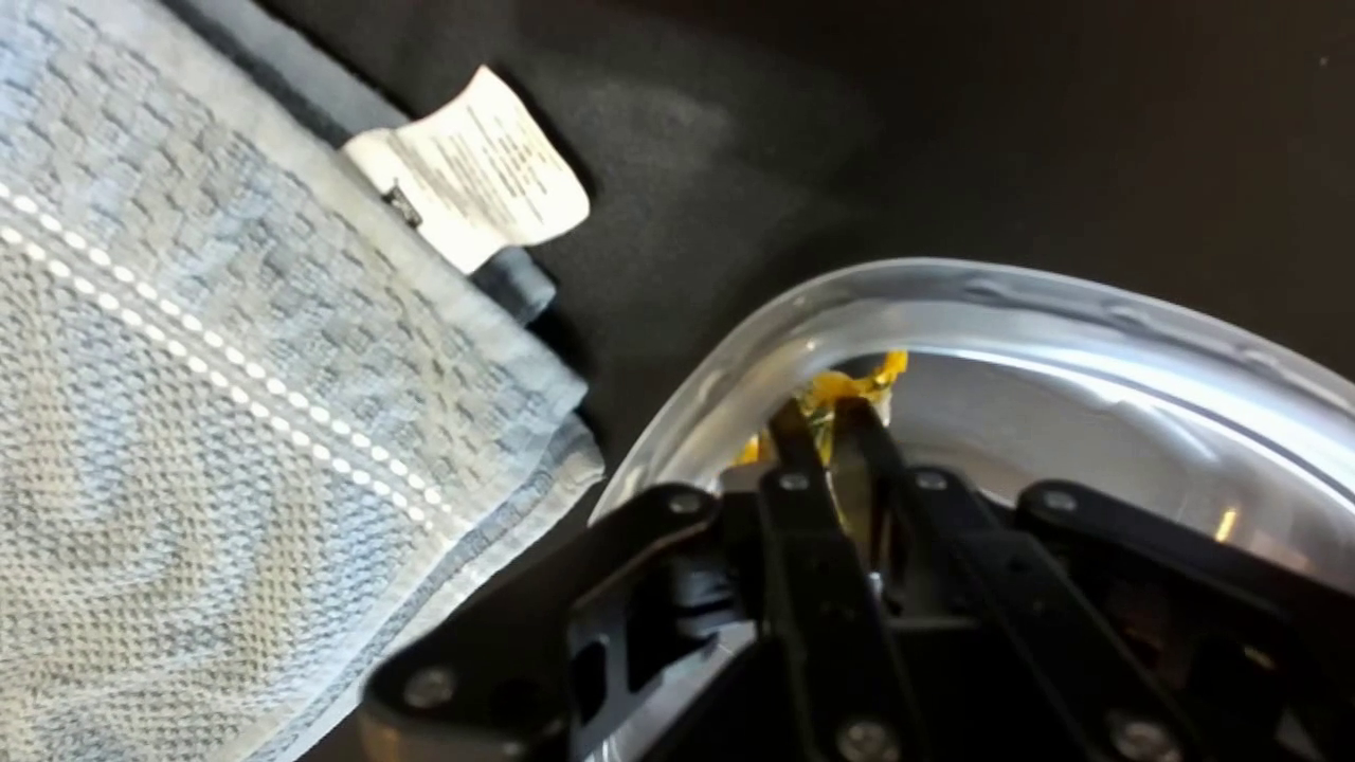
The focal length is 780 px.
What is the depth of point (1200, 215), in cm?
16.8
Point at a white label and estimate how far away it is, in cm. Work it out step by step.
Pixel: (482, 175)
Opposite edges: (421, 215), (539, 126)
Apparent span = sqrt((539 - 421)**2 + (215 - 126)**2) = 148 px
Real span ~ 3.0 cm
Depth = focal length * real span / apparent span = 780 * 3.0 / 148 = 15.8 cm
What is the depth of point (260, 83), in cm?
15.9
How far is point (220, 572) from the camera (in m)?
0.203
